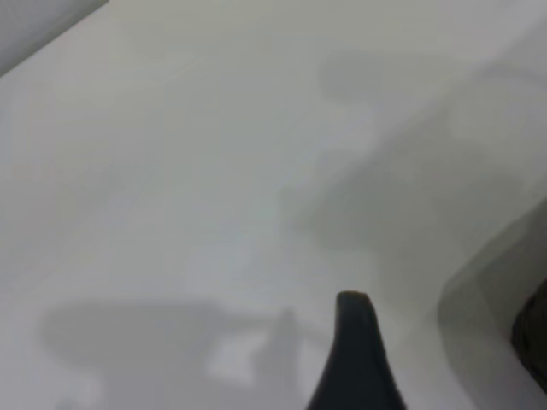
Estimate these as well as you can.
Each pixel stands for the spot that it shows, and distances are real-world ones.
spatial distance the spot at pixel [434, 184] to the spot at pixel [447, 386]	13 cm
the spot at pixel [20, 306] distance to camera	30 cm
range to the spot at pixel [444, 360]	34 cm
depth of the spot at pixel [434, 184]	36 cm
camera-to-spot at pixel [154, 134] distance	34 cm
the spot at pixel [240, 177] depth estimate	34 cm
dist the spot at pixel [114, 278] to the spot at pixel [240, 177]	10 cm
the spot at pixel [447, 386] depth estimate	33 cm
